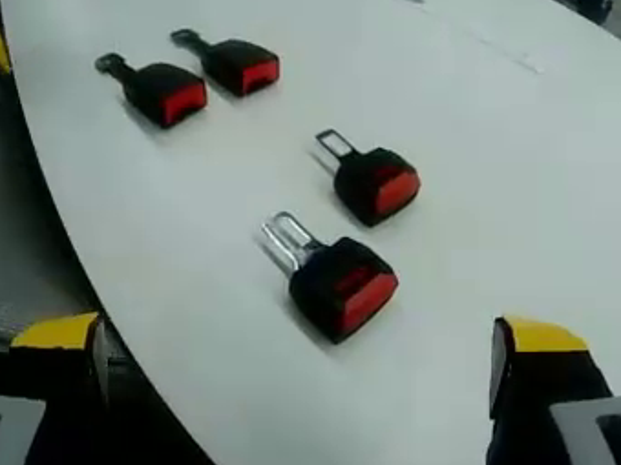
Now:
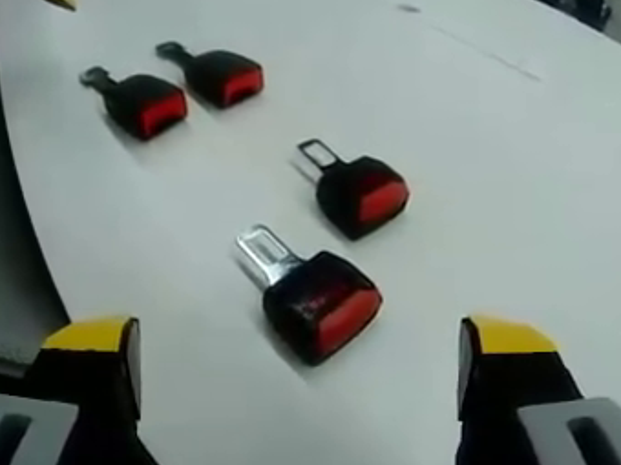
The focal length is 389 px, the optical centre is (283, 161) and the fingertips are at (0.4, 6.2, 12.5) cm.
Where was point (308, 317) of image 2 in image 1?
[334, 299]
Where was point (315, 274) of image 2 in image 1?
[337, 259]
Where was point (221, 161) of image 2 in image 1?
[241, 149]
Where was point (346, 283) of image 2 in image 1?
[366, 268]
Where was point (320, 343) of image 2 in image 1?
[344, 323]
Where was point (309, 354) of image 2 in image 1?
[333, 333]
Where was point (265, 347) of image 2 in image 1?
[291, 327]
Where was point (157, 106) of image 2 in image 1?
[178, 95]
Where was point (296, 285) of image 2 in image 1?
[321, 269]
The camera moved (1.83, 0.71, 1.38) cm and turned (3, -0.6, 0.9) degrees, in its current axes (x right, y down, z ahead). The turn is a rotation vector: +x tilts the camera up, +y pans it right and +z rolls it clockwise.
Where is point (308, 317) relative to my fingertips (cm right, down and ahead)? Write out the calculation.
Match in image 1: (334, 299)
Lens distortion: small
With the camera's turn undone = (334, 299) rotated by (-3, 0.6, -0.9) degrees = (342, 322)
Shift in x = 342 - 308 = 34 px
Pixels from centre = 342 - 283 = 59 px
Depth = (focal length * move right - pixels from centre * move ahead) / shift = (389 * 1.83 - 59 * 1.38) / 34 = (711.87 - 81.42) / 34 = 630.45 / 34 = 18.5 cm
Right of the camera ~ 1.3 cm
Down from the camera ~ 8.0 cm
Offset = (right, down, depth) - fingertips = (1.3, 8.0, 18.5) - (0.4, 6.2, 12.5) = (0.9, 1.8, 6.0) cm
Between the fingers? no
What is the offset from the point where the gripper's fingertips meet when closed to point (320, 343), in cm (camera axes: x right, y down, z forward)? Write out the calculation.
Match in image 1: (344, 323)
Lens distortion: too large to triangulate
Estimated depth ~ 17.8 cm
Right of the camera ~ 1.9 cm
Down from the camera ~ 9.1 cm
Offset = (right, down, depth) - fingertips = (1.9, 9.1, 17.8) - (0.4, 6.2, 12.5) = (1.5, 2.9, 5.3) cm
Between the fingers? no
